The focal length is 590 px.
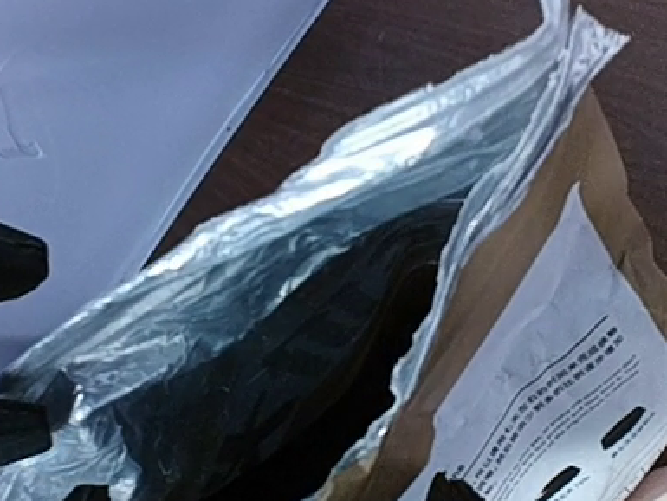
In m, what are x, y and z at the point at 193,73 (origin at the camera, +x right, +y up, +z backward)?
(-0.143, 0.181, -0.573)

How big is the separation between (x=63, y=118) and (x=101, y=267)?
17.2 centimetres

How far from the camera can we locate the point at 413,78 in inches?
19.49

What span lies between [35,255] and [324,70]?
1.516 ft

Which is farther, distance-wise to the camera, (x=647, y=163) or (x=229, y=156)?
(x=229, y=156)

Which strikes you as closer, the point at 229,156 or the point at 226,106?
the point at 229,156

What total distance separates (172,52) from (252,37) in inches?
3.99

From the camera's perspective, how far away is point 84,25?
1.521 feet

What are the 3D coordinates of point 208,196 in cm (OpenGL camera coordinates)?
(-11.9, 5.1, -55.0)

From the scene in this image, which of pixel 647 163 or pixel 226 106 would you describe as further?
pixel 226 106

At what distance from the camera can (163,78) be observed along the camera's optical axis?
21.61 inches

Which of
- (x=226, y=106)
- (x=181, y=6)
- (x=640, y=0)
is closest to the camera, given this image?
(x=640, y=0)

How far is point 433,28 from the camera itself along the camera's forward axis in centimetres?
50.6

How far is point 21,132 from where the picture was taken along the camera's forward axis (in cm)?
46.5

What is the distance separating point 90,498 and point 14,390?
0.120ft

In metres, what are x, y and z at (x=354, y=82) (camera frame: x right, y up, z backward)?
(0.021, 0.153, -0.524)

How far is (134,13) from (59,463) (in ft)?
1.56

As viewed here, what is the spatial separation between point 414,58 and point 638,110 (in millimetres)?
204

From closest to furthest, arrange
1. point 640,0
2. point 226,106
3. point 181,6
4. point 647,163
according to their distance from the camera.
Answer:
point 647,163, point 640,0, point 181,6, point 226,106

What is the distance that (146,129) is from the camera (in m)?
0.56

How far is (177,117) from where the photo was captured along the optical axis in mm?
581

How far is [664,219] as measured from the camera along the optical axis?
0.36 m

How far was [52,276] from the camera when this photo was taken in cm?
55.0
